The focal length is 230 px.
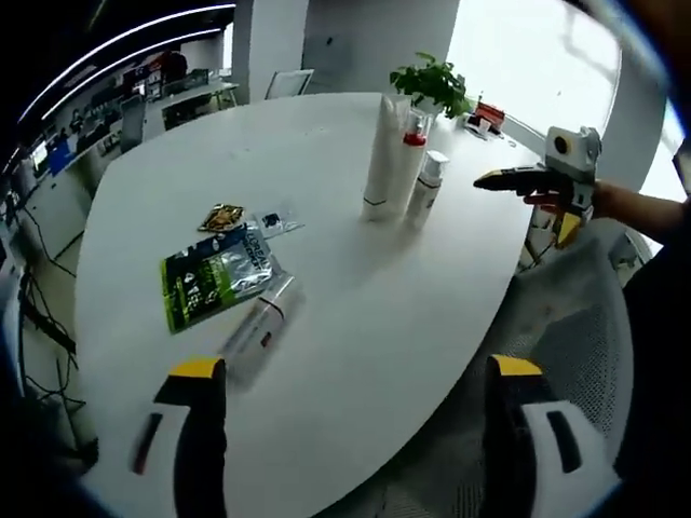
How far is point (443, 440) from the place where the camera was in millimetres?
152

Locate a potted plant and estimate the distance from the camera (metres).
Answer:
[432, 81], 0.717 metres

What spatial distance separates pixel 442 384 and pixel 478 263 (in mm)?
200

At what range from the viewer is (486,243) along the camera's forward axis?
0.351 m

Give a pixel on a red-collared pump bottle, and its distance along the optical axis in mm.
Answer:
[407,162], 294 mm

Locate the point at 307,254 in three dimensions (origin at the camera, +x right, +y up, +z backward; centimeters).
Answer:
(-5.5, 0.5, -28.9)

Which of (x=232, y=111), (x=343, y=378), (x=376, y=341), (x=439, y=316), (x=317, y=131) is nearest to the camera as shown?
(x=343, y=378)

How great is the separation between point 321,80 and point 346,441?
12.723ft

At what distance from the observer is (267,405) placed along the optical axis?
0.555 feet

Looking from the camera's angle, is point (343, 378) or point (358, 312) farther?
point (358, 312)

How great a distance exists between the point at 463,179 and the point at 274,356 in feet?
1.822

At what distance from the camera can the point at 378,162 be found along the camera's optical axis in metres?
0.269

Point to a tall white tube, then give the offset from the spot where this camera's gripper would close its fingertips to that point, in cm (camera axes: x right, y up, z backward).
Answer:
(383, 160), offset (4.5, 17.3, -14.2)

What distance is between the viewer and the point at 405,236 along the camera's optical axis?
1.089ft

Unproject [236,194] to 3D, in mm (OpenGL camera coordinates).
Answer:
(-199, 111, -355)

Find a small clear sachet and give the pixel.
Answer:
(270, 225)

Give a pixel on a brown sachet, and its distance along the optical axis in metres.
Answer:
[221, 218], 0.312 metres

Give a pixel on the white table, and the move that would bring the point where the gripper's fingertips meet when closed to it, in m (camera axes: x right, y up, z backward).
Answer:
(356, 324), offset (0.010, -0.020, -0.111)

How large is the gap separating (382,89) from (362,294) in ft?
9.891

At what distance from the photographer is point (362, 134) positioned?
60.2 centimetres

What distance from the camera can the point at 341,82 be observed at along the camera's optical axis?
8.360 ft

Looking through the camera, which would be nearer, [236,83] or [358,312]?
[358,312]

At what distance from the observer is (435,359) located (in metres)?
0.216
